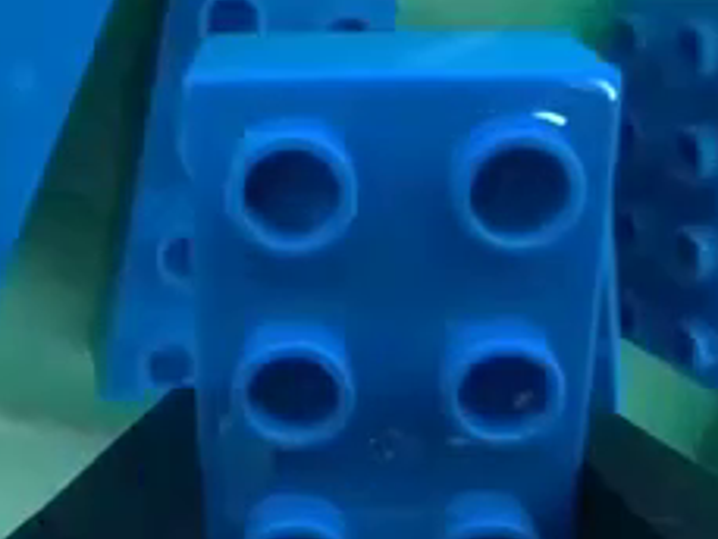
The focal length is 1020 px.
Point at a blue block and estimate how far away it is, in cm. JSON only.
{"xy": [399, 393], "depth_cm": 8.3}
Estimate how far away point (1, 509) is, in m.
0.18
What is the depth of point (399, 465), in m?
0.09
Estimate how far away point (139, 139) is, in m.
0.16
